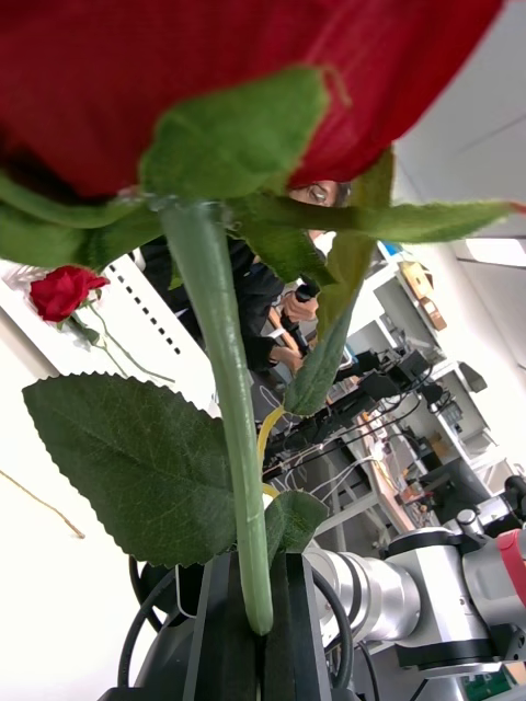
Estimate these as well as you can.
Looking at this photo, would you say the spot at (511, 380) is nearer to the camera than the spot at (356, 487)? (yes/no) Answer: no
So how far away from us is the spot at (502, 358) in this picture? Answer: ~475 cm
Check if the spot at (444, 299) is closer to camera than the spot at (300, 473). (yes/no) Answer: no
The spot at (398, 325): less than 270 cm from camera? (yes/no) Answer: no
